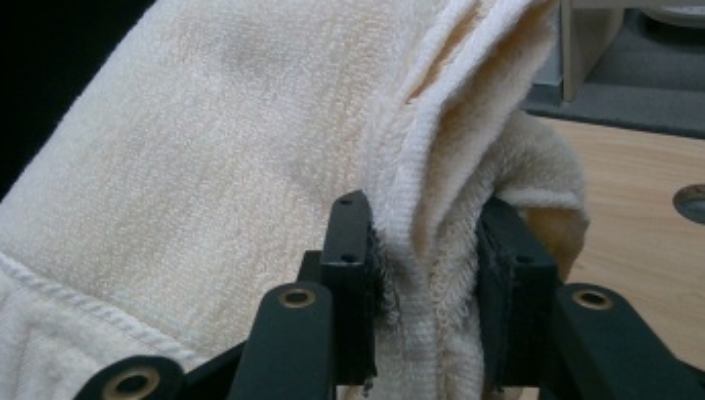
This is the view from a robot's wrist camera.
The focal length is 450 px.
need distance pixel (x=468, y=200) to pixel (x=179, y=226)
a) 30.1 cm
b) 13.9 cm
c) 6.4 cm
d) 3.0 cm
c)
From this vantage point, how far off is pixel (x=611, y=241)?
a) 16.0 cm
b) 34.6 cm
b)
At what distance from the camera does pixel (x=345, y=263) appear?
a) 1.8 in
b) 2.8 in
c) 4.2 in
b)
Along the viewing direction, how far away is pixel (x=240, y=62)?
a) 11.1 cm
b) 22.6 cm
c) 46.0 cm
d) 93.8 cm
a)
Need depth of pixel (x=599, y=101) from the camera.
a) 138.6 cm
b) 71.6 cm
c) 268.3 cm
a)
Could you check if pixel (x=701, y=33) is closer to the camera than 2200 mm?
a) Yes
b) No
a)
